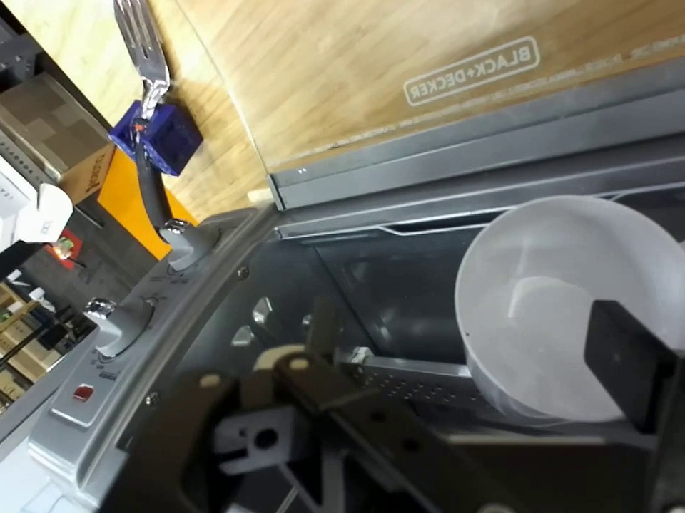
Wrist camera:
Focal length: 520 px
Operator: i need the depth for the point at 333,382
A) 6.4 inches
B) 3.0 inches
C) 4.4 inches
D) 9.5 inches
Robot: C
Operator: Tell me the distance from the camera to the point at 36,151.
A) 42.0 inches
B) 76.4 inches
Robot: B
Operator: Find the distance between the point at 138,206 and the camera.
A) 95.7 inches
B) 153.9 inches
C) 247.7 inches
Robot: A
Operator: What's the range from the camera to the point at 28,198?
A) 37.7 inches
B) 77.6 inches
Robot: B
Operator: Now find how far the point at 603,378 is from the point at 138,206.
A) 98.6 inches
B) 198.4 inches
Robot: A
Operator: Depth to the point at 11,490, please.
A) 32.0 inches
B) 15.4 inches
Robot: A
